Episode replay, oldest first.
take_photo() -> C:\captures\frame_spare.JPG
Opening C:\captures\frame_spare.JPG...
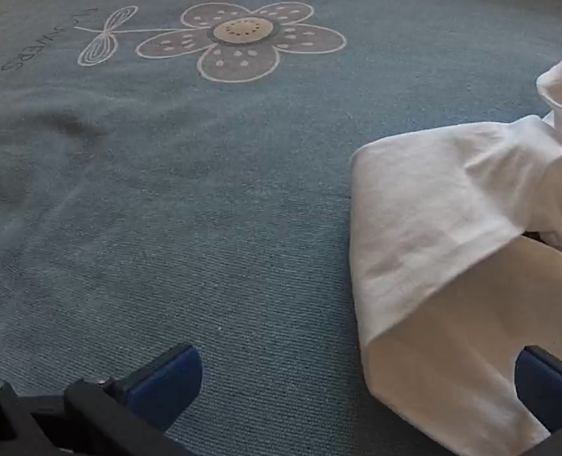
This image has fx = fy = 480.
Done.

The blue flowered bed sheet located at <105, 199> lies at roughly 22.5cm from the camera.
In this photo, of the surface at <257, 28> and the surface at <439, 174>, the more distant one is the surface at <257, 28>.
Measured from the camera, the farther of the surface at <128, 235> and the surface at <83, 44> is the surface at <83, 44>.
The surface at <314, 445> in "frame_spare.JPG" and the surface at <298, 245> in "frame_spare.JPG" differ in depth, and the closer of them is the surface at <314, 445> in "frame_spare.JPG".
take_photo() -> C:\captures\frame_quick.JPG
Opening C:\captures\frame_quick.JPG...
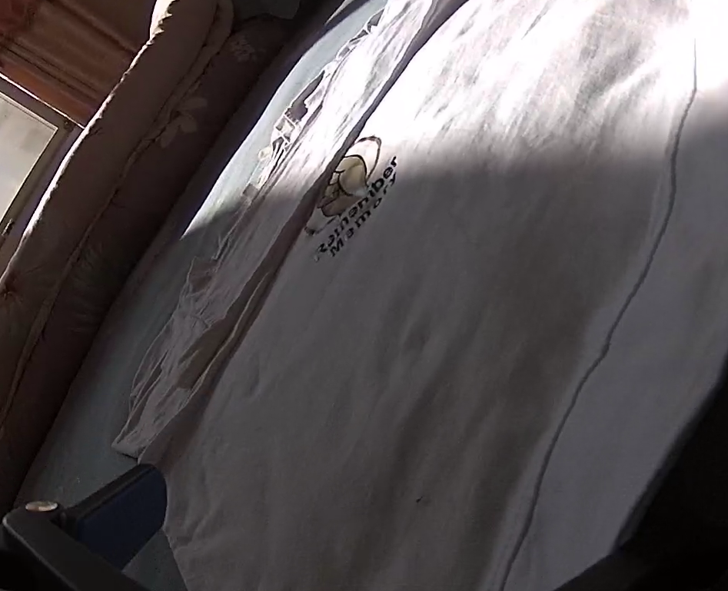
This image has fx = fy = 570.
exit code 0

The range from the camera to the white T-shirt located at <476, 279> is 21.7cm.
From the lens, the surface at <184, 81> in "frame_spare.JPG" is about 30.4cm away.
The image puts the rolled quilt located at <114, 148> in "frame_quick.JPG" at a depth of 91.7cm.
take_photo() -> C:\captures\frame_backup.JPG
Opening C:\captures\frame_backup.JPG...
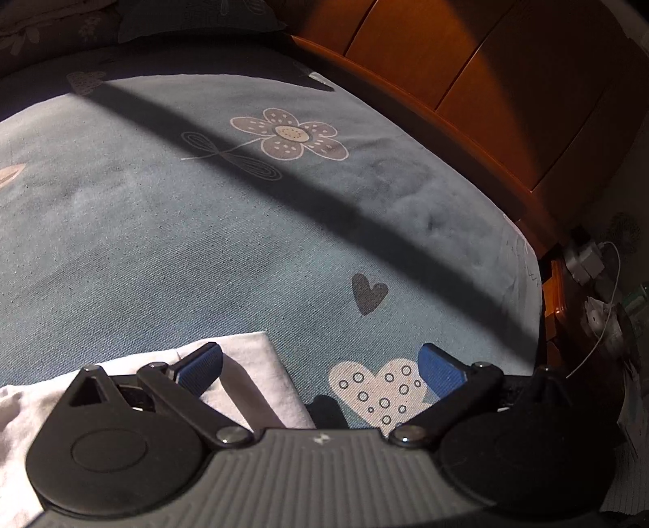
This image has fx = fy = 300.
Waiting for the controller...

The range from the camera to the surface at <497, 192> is 52.1cm.
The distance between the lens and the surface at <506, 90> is 42.3cm.
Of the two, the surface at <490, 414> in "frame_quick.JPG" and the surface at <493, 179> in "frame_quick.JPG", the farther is the surface at <493, 179> in "frame_quick.JPG".
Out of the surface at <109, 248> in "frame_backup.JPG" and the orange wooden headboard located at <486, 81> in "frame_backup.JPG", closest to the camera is the surface at <109, 248> in "frame_backup.JPG".
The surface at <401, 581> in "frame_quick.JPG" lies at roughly 16.6cm from the camera.
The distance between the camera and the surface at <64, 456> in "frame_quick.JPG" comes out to 68.5cm.
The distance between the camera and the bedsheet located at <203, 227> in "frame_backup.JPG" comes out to 23.0cm.
